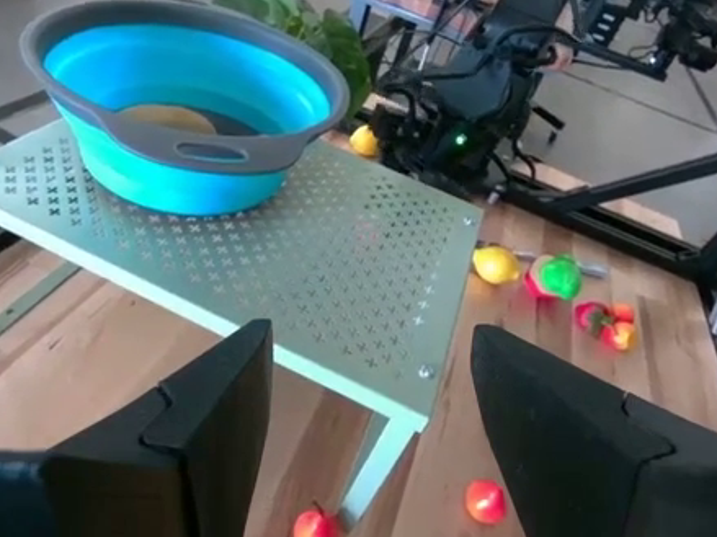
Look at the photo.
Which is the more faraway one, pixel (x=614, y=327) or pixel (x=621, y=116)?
When pixel (x=614, y=327) and pixel (x=621, y=116) are compared by camera distance, the farther is pixel (x=621, y=116).
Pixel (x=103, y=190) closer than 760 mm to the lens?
Yes
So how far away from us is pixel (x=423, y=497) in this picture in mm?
From the lens, pixel (x=423, y=497) is about 413 mm away.
